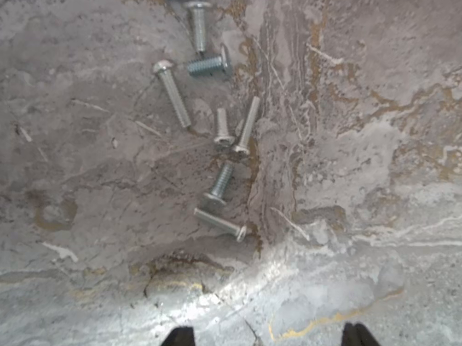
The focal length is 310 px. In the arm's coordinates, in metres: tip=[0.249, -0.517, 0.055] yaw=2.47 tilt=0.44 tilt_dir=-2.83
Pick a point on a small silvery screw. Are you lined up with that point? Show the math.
Small silvery screw: pixel (240, 148)
Spot straight below the gripper: (247, 281)
Gap right in the image ≈ -0.003 m
Gap up in the image ≈ 0.052 m
Image right, in the arm's axes = (cos(yaw), sin(yaw)) = (cos(2.47), sin(2.47)) = (-0.783, 0.622)
Image up, in the arm's axes = (-sin(yaw), cos(yaw)) = (-0.622, -0.783)
Move = gap right × image right + gap up × image up = -0.003 × (-0.783, 0.622) + 0.052 × (-0.622, -0.783) = (-0.030, -0.043) m
Target = tip + move = (0.249, -0.517) + (-0.030, -0.043) = (0.219, -0.560) m
Length of the move = √((-0.030)² + (-0.043)²) = 0.052 m
Lined up (within 0.02 m)? 0.052 ≥ 0.02, so no
